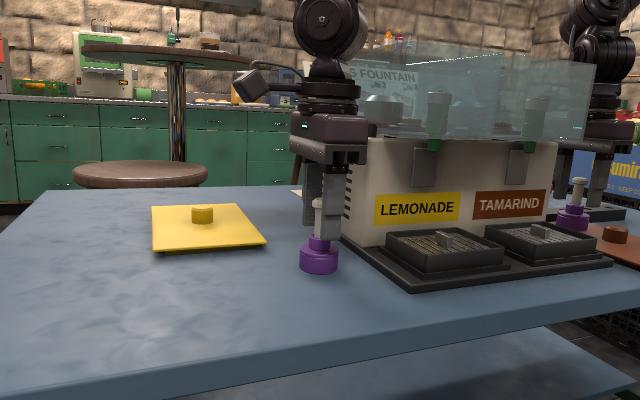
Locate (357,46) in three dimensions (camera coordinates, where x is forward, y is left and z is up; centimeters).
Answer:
(43.3, -3.8, 15.7)

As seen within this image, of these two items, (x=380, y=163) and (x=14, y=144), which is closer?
(x=380, y=163)

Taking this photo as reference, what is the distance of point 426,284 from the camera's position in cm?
43.6

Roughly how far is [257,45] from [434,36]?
2.05 m

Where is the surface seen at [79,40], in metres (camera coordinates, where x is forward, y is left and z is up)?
(3.204, 1.816, 1.205)

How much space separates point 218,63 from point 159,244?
1219 mm

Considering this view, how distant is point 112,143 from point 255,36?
171.4 cm

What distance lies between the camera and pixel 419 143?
0.52 meters

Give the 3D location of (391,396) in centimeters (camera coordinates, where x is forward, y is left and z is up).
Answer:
(81.6, -13.8, -37.8)

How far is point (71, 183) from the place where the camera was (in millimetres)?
3206

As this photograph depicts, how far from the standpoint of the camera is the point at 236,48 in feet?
13.25

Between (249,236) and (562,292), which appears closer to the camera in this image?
(562,292)

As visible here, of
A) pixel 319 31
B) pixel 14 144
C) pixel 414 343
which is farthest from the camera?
pixel 14 144

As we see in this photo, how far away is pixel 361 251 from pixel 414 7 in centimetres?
475.4

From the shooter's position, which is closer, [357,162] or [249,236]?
[357,162]

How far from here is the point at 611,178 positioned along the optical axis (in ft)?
5.82

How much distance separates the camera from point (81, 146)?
3.18m

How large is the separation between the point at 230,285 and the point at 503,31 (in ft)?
18.55

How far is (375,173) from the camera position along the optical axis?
50.9cm

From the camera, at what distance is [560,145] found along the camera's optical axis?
2.219 ft

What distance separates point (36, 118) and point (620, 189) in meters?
3.55

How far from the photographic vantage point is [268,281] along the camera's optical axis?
1.469ft

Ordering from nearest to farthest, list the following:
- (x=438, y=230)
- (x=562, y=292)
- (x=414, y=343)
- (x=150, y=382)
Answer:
(x=150, y=382), (x=414, y=343), (x=562, y=292), (x=438, y=230)
